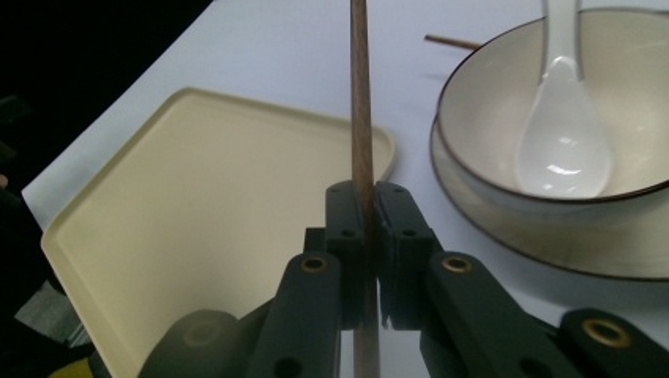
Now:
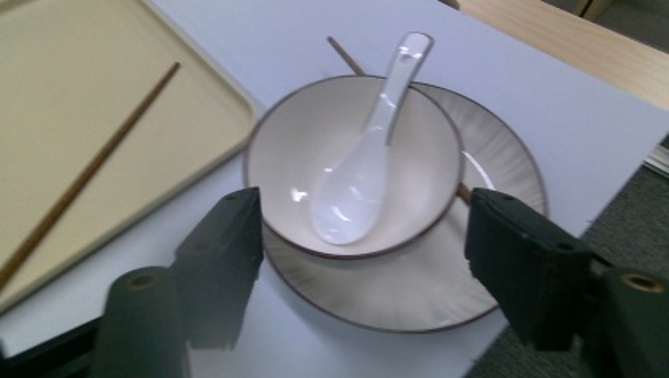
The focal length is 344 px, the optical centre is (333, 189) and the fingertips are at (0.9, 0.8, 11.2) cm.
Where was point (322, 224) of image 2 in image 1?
[554, 187]
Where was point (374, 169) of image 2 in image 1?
[578, 109]
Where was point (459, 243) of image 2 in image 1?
out of view
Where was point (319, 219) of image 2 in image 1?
[545, 184]
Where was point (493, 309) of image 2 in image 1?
out of view
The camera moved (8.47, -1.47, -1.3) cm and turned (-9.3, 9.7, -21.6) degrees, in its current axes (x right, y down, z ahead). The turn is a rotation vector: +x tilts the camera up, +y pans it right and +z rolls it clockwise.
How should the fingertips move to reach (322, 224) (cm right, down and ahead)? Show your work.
In image 1: (554, 187)
Lens distortion: small
Corrected for the turn = (554, 187) rotated by (9.3, -9.7, 21.6) degrees = (476, 199)
Shift in x = 476 − 322 = 154 px
Pixels from centre = 476 − 333 = 143 px
Depth = (focal length × move right − pixels from centre × move ahead) ÷ shift = (344 × 8.47 − 143 × (-1.3)) ÷ 154 = (2913.68 − (-185.9)) ÷ 154 = 3099.58 ÷ 154 = 20.1 cm
Right of the camera = (x − centre x) × depth ÷ focal length = (322 − 333) × 20.1 ÷ 344 = -0.6 cm
Down from the camera = (y − centre y) × depth ÷ focal length = (224 − 189) × 20.1 ÷ 344 = 2.0 cm
Offset = (right, down, depth) − fingertips = (-0.6, 2.0, 20.1) − (0.9, 0.8, 11.2) = (-1.5, 1.2, 8.9) cm
Between the fingers? no
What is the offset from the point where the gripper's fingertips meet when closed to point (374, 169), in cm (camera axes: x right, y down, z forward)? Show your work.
In image 1: (578, 109)
Lens distortion: small
Corrected for the turn = (578, 109) rotated by (9.3, -9.7, 21.6) degrees = (526, 141)
Shift in x = 526 − 374 = 152 px
Pixels from centre = 526 − 333 = 193 px
Depth = (focal length × move right − pixels from centre × move ahead) ÷ shift = (344 × 8.47 − 193 × (-1.3)) ÷ 152 = (2913.68 − (-250.9)) ÷ 152 = 3164.58 ÷ 152 = 20.8 cm
Right of the camera = (x − centre x) × depth ÷ focal length = (374 − 333) × 20.8 ÷ 344 = 2.5 cm
Down from the camera = (y − centre y) × depth ÷ focal length = (169 − 189) × 20.8 ÷ 344 = -1.2 cm
Offset = (right, down, depth) − fingertips = (2.5, -1.2, 20.8) − (0.9, 0.8, 11.2) = (1.6, -2.0, 9.6) cm
Between the fingers? no
